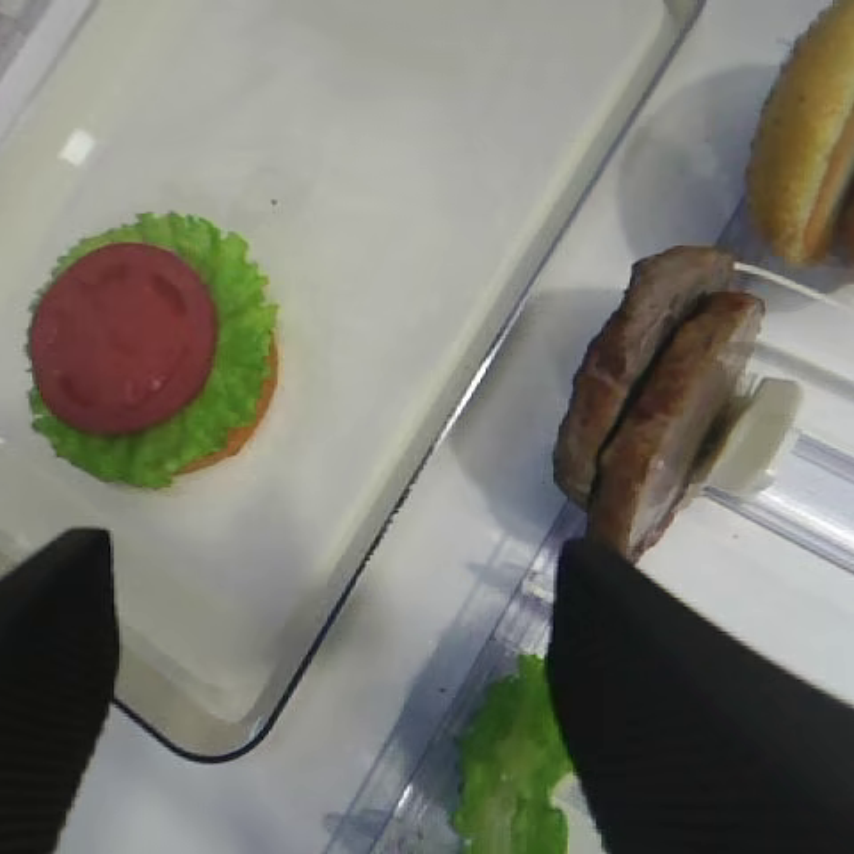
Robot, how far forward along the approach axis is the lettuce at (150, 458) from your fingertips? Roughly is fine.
Approximately 21 cm.
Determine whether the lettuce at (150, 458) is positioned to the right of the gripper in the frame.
no
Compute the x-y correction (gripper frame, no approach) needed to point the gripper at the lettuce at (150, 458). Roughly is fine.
8 cm left, then 8 cm down.
